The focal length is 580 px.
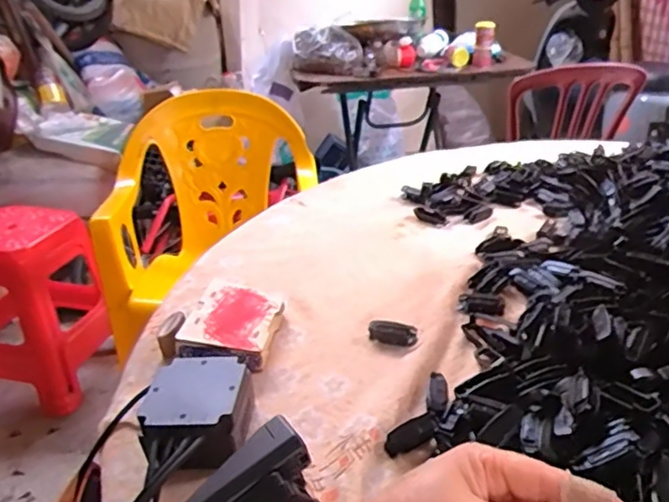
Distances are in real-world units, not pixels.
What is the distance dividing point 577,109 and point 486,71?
0.540m

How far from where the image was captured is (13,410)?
168.0 cm

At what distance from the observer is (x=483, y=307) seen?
621mm

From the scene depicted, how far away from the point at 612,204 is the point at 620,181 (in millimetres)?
69

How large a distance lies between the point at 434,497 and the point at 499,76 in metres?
2.116

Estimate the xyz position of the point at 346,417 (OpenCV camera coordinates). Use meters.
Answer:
(0.010, 0.144, 0.498)

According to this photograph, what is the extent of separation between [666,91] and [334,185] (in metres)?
1.887

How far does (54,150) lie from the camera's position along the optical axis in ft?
7.258

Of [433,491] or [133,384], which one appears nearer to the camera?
[433,491]

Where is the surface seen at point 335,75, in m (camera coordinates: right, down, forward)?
(0.003, -0.645, 2.120)

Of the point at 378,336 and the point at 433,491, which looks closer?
the point at 433,491

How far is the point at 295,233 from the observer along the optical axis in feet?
2.697

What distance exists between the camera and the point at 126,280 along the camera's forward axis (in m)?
1.424

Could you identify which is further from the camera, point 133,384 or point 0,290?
point 0,290

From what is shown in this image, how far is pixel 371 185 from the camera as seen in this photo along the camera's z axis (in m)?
0.968

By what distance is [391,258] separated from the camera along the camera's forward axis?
2.439 ft

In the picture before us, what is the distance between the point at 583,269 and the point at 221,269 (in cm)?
43.5

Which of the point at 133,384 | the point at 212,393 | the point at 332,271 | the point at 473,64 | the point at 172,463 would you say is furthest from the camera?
the point at 473,64

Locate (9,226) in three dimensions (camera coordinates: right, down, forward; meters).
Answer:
(-0.914, -0.070, 1.638)

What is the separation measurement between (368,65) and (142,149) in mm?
923

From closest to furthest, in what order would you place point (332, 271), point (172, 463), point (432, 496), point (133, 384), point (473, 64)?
point (432, 496)
point (172, 463)
point (133, 384)
point (332, 271)
point (473, 64)

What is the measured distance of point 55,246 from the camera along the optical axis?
1.599 meters

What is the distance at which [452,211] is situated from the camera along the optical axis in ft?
2.758
